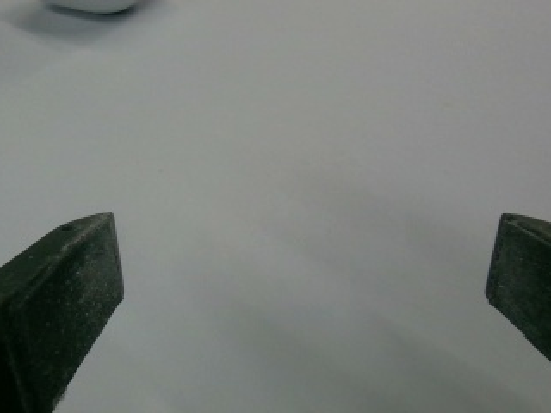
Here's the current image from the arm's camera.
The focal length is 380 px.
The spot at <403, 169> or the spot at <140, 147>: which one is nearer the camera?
the spot at <403, 169>
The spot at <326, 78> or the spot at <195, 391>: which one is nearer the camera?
the spot at <195, 391>
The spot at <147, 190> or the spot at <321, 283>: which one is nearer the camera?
the spot at <321, 283>
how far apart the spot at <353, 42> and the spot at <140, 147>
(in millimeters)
approx. 148 mm
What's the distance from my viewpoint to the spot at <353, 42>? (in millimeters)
approx. 238 mm
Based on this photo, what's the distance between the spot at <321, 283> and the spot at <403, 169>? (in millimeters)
approx. 67 mm
